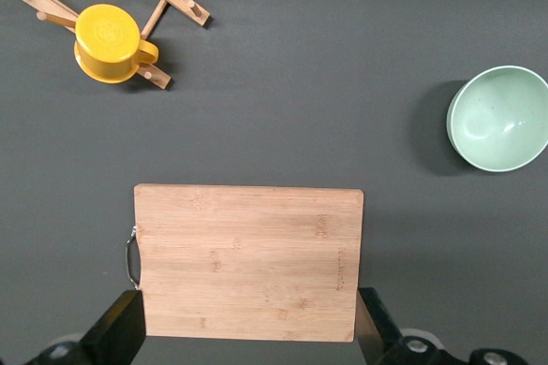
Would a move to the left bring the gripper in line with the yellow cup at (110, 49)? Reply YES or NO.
YES
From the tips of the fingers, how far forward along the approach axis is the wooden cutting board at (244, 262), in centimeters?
36.7
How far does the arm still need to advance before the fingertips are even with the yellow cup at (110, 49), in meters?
0.252
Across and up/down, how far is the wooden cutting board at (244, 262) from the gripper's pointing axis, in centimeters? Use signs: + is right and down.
[-3.6, 10.0]
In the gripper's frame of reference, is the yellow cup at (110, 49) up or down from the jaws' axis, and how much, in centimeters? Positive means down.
-18.1
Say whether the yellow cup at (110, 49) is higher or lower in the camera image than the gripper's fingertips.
higher
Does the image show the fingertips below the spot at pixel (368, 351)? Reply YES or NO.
NO
